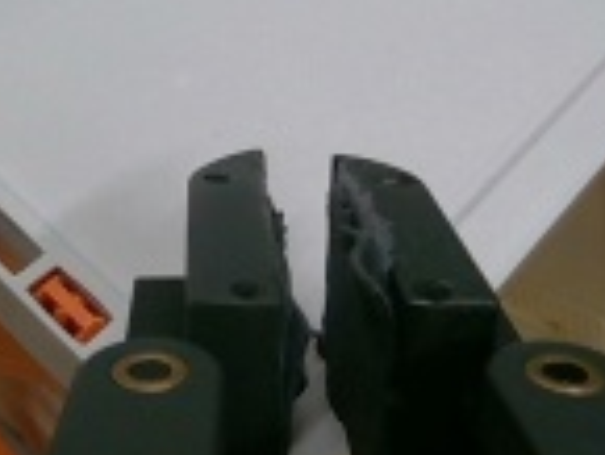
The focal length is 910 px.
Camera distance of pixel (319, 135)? 11.4 cm
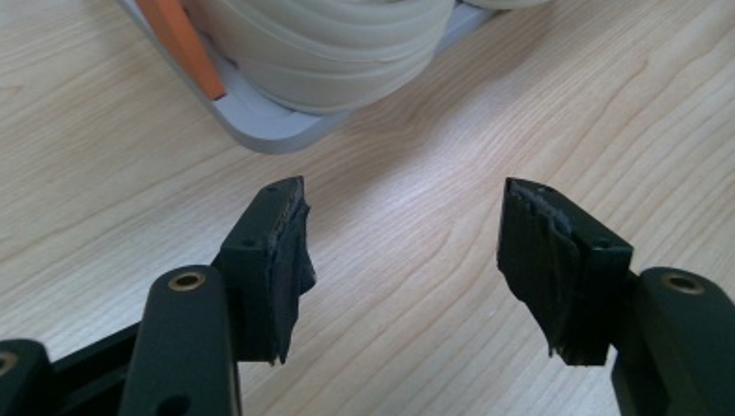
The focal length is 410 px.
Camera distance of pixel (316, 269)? 15.2 cm
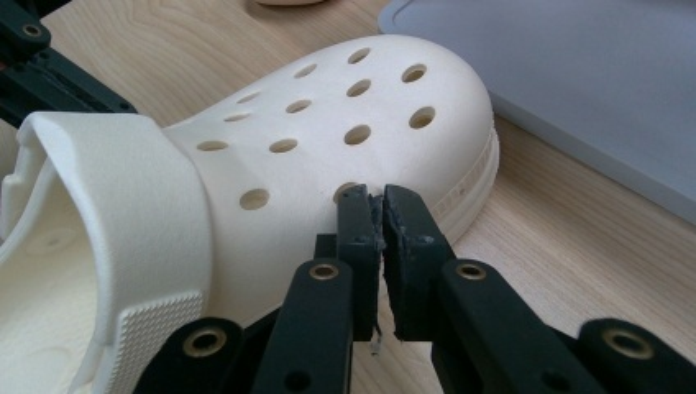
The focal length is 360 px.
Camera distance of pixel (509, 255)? 15.3 cm
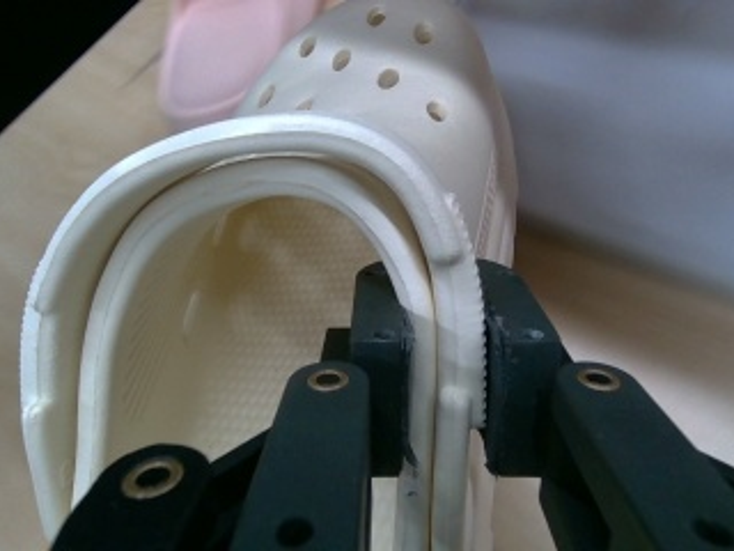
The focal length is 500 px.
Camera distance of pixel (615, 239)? 19.0 cm
